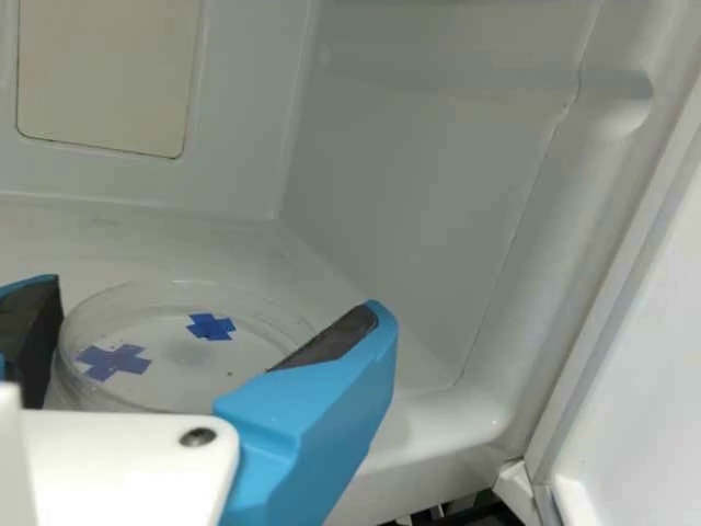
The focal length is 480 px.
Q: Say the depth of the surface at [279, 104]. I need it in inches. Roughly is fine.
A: It's about 15in away.
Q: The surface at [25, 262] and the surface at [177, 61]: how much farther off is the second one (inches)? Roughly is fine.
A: Looks like 3in.
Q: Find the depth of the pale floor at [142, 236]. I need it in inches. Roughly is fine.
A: The pale floor at [142, 236] sits about 13in away.
